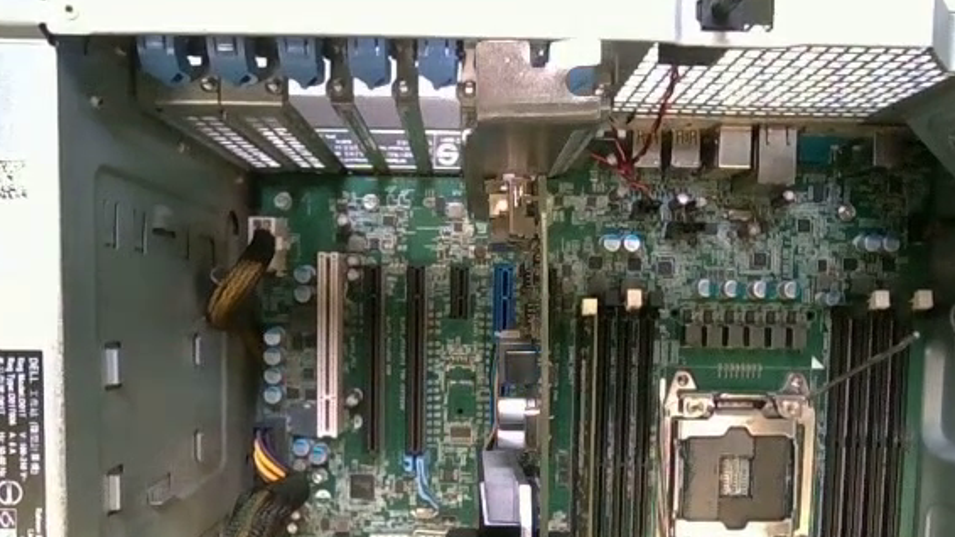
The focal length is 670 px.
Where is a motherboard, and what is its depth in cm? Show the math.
Pixel: (719, 473)
Endpoints: (262, 376), (918, 404)
Apparent span = sqrt((918 - 262)^2 + (404 - 376)^2) = 657 px
Actual span: about 31.7 cm
Distance from the camera = focal length * actual span / apparent span = 670 * 31.7 / 657 = 32.3 cm
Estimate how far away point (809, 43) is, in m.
0.166
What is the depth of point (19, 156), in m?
0.170
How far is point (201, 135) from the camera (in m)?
0.242
